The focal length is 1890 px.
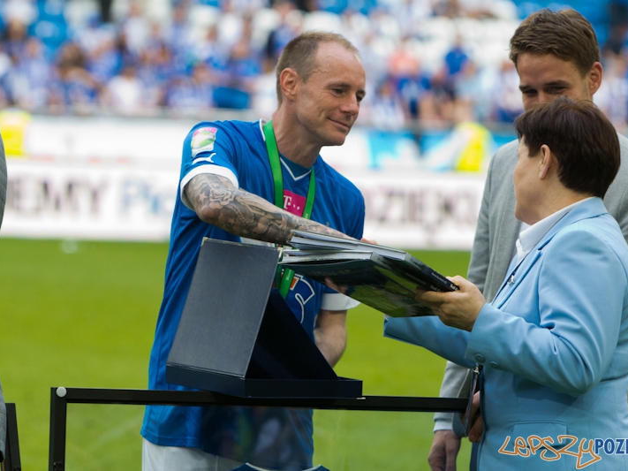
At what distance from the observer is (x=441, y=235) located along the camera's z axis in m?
32.1

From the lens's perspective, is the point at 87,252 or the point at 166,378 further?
the point at 87,252

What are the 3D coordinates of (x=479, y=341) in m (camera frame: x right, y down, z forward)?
(0.41, 0.26, 4.67)

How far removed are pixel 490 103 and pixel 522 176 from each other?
36031 mm

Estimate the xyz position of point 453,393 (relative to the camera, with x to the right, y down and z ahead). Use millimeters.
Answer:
(472, 534, 6369)

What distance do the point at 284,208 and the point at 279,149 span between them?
300 millimetres

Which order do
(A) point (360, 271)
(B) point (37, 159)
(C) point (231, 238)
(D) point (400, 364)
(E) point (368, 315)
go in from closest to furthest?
(A) point (360, 271), (C) point (231, 238), (D) point (400, 364), (E) point (368, 315), (B) point (37, 159)

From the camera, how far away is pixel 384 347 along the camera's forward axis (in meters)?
20.8

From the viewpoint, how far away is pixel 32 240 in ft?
107

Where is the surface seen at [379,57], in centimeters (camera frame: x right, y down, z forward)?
(148, -402, 4271)

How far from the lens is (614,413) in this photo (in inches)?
185

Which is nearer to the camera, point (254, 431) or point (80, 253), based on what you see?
point (254, 431)

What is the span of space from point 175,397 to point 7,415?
1.62 ft

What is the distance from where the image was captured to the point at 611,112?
40937 millimetres

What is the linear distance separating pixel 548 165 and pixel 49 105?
34510 millimetres

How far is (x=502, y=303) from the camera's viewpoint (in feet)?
16.7

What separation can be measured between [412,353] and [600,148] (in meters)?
16.3

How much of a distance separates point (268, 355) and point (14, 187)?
26977 mm

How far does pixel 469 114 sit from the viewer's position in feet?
133

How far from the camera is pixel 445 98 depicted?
40.9m

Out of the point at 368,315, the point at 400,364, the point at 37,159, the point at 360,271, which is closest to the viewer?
the point at 360,271

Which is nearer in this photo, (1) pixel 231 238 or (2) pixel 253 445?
(2) pixel 253 445

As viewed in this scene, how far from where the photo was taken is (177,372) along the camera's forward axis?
4974 mm
